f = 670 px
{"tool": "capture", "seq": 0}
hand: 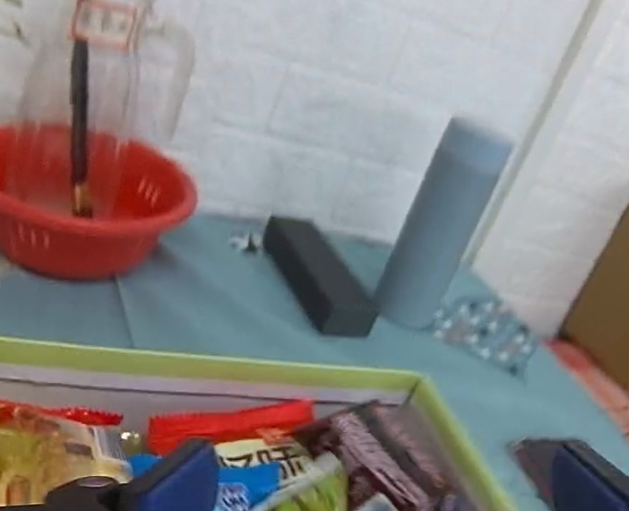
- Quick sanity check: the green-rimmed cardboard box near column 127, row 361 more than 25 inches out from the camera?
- No.
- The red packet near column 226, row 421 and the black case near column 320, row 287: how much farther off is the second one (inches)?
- 9.4 inches.
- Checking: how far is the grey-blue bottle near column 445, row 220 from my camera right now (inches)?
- 21.6 inches.
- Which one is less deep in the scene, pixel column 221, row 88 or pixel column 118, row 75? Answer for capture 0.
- Pixel column 118, row 75.
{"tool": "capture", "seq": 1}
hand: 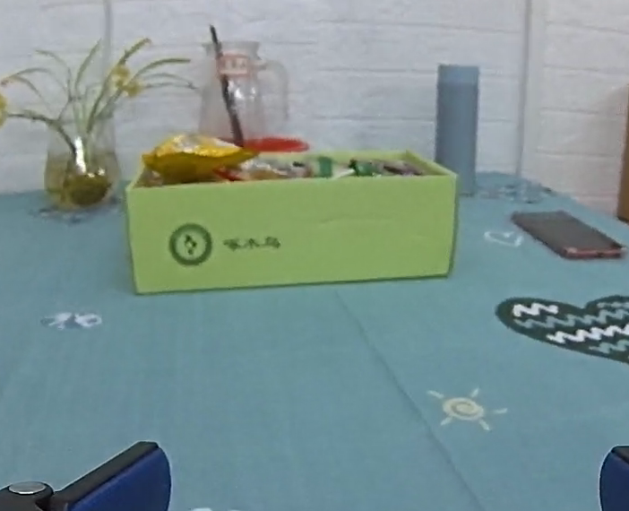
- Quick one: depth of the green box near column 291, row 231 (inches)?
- 21.9 inches.
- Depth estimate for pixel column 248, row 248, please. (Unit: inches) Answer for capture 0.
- 24.4 inches.
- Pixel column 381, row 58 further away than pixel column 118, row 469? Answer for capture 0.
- Yes.
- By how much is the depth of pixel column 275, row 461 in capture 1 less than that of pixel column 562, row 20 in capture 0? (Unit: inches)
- 12.9 inches.
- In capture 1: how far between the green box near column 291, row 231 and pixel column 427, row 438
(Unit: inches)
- 10.0 inches.
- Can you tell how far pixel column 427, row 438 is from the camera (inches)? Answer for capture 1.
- 13.7 inches.
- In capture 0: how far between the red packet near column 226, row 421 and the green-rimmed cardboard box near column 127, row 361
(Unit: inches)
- 2.1 inches.
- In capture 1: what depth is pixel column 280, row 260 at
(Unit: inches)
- 22.1 inches.
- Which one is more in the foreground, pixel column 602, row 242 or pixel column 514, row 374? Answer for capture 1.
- Pixel column 514, row 374.
